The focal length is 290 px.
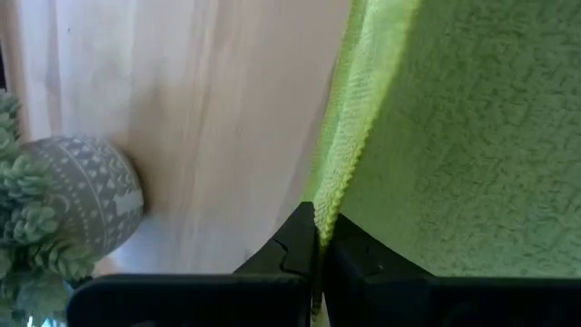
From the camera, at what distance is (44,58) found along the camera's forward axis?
0.243 meters

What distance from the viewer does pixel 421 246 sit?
0.429ft

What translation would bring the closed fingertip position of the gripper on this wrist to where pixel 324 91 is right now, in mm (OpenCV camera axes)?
(4, -53, 25)

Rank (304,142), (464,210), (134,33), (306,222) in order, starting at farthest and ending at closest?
(134,33) → (304,142) → (464,210) → (306,222)

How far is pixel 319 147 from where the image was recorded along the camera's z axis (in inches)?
5.64

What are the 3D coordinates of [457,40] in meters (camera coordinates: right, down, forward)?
(0.059, -0.045, 0.104)

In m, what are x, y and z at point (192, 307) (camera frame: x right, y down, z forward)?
(-0.012, 0.017, 0.035)

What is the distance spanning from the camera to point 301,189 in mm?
155

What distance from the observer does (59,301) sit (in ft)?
0.509

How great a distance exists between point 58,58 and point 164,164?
0.133 m

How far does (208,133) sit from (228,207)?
4.8 cm

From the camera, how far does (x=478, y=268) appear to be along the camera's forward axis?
4.78 inches

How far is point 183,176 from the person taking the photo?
19.9 cm

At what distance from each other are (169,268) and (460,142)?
0.746 feet

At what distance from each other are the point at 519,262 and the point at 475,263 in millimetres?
15

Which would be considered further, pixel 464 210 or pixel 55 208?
pixel 55 208

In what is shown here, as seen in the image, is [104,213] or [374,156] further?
[104,213]

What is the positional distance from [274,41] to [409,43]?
6.2 centimetres

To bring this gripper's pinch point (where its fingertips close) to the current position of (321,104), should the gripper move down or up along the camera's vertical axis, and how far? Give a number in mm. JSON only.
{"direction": "up", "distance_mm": 48}

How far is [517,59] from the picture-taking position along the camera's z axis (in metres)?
0.098

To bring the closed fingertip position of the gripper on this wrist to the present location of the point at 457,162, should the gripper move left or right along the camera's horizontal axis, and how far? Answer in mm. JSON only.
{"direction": "right", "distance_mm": 55}

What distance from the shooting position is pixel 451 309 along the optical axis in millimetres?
36

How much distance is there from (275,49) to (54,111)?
23.6cm

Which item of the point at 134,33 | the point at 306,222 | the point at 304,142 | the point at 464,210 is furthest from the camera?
the point at 134,33

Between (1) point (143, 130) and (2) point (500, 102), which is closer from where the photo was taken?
(2) point (500, 102)

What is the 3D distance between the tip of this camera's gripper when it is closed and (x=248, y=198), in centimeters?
7.5

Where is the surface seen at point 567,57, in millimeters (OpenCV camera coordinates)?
(87, -34, 92)
